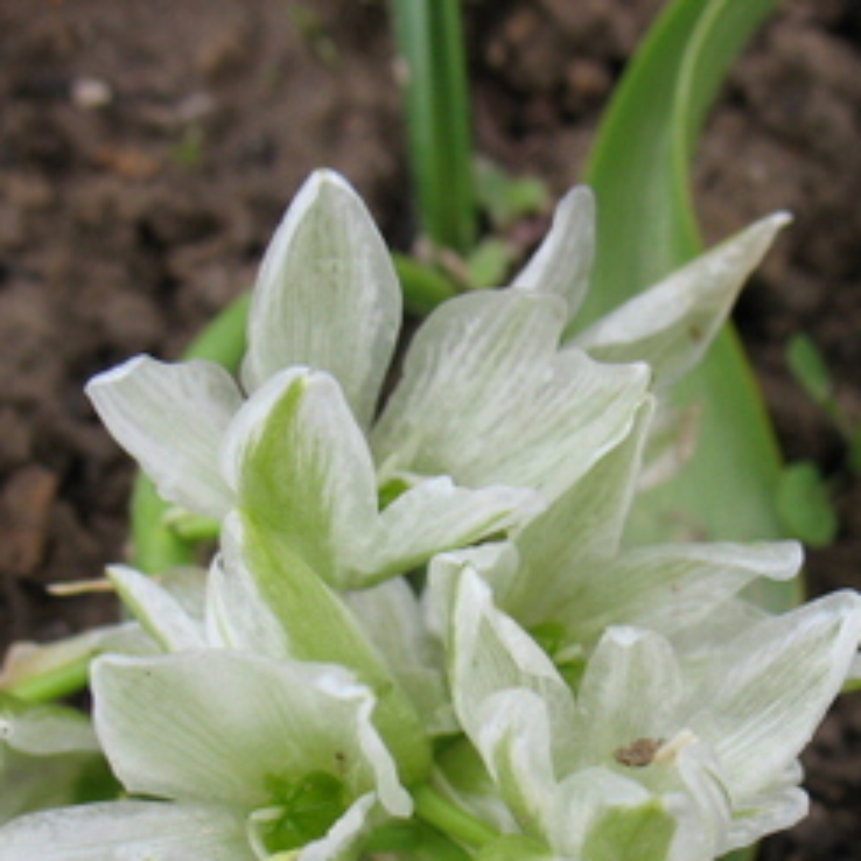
The white flower near [439, 411], length end to end in m? Leave out the unit.
0.042
